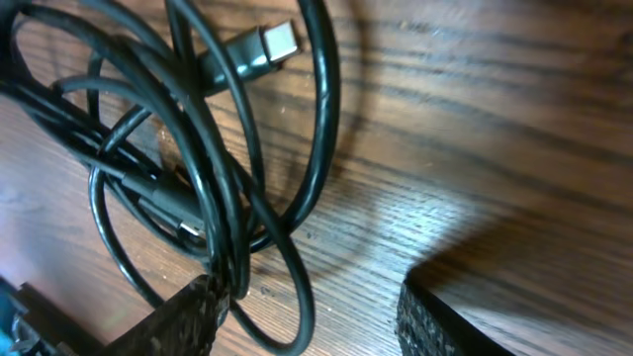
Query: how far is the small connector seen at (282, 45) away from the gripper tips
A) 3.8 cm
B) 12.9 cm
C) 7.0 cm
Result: C
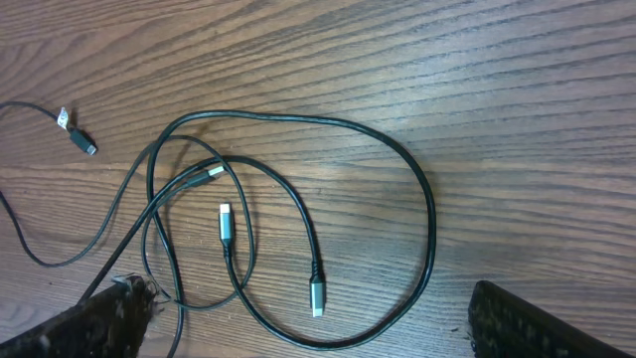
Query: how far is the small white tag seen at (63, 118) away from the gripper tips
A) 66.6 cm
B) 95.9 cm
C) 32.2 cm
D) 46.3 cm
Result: C
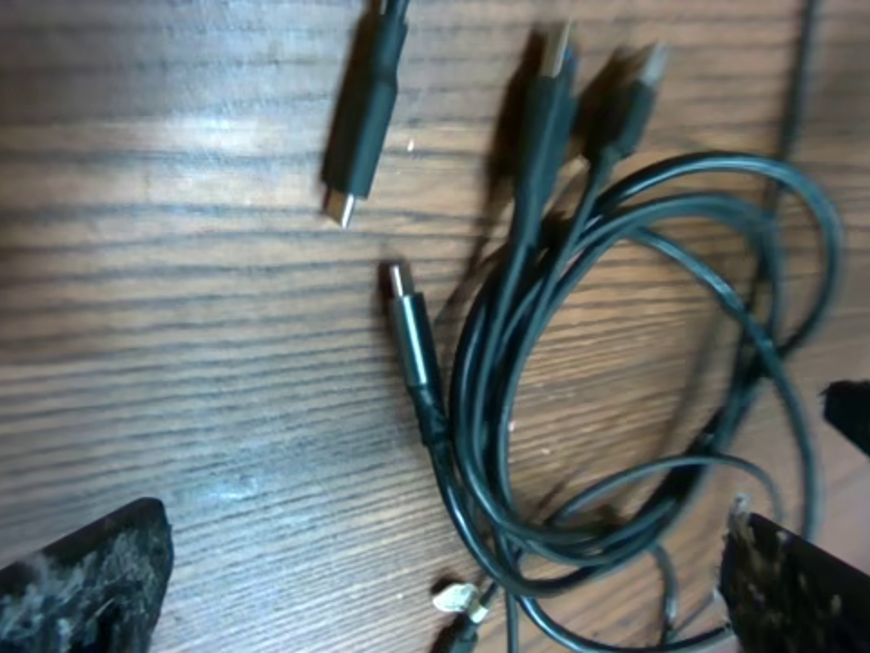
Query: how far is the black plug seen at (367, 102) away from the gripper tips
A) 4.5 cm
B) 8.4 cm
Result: B
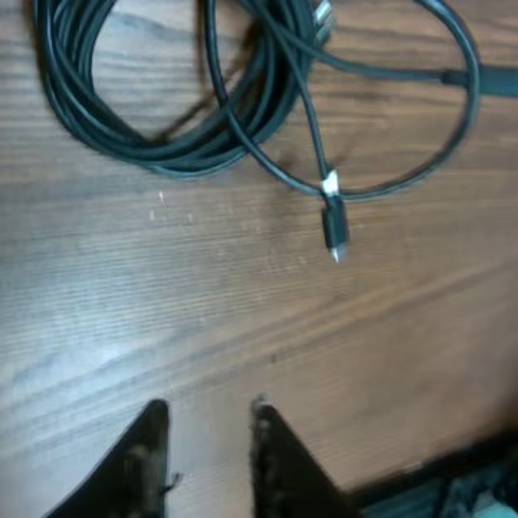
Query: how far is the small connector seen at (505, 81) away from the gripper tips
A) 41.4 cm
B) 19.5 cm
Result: B
